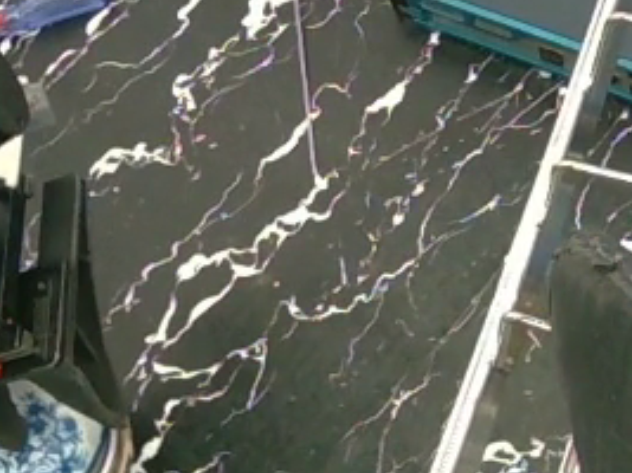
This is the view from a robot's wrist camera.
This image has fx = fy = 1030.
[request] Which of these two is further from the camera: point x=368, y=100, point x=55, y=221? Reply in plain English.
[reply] Out of point x=368, y=100 and point x=55, y=221, the one further from the camera is point x=368, y=100.
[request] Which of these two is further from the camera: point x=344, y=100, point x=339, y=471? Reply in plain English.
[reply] Out of point x=344, y=100 and point x=339, y=471, the one further from the camera is point x=344, y=100.
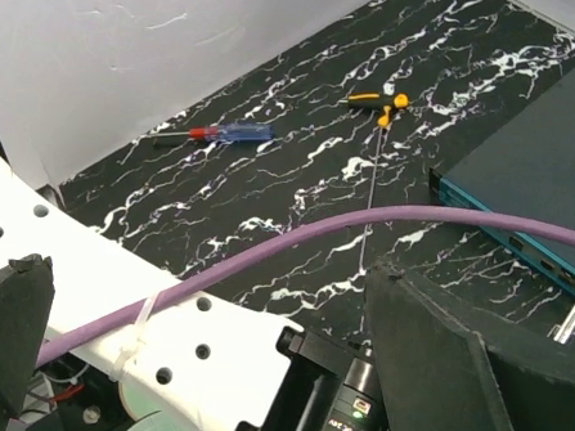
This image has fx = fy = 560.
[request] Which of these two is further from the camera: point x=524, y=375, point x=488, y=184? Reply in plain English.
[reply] Out of point x=524, y=375 and point x=488, y=184, the one further from the camera is point x=488, y=184.
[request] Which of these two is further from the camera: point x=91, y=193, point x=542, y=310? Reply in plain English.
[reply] Out of point x=91, y=193 and point x=542, y=310, the one further from the camera is point x=91, y=193.
